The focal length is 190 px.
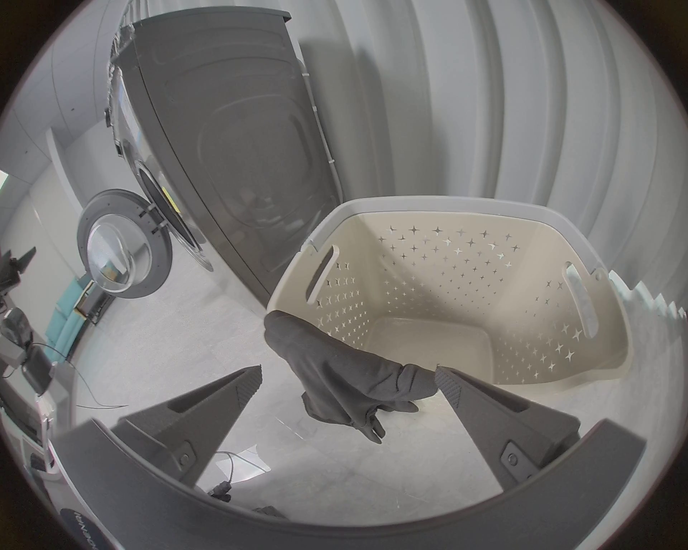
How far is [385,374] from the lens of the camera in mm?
136

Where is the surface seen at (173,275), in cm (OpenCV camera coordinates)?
(-136.1, 0.9, 115.6)

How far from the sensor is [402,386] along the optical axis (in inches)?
5.17

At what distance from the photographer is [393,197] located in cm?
28.7

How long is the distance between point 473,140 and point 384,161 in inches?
10.78

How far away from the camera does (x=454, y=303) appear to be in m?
0.395

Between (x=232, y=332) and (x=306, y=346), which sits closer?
(x=306, y=346)

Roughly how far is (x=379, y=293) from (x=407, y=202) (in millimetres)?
237

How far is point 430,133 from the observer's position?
452 millimetres

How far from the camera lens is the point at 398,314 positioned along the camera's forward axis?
1.657 feet

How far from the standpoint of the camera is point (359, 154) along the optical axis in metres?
0.566

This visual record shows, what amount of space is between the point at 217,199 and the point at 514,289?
0.565m

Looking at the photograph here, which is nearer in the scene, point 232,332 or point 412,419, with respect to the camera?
point 412,419

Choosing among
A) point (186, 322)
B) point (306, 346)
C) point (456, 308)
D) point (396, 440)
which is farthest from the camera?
point (186, 322)

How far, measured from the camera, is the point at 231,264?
1.056 ft

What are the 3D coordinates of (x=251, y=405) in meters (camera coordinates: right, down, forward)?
(-0.266, 0.374, 0.425)

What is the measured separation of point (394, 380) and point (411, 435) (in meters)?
0.329

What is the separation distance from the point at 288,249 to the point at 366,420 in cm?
37.8

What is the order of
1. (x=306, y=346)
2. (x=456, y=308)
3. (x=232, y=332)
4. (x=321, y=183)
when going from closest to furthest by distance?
(x=306, y=346)
(x=456, y=308)
(x=321, y=183)
(x=232, y=332)

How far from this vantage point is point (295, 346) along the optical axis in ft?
0.472

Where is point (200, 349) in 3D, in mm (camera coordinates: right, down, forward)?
(-588, 306, 605)

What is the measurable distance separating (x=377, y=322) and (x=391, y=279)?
166 millimetres

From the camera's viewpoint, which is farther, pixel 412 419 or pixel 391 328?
pixel 391 328
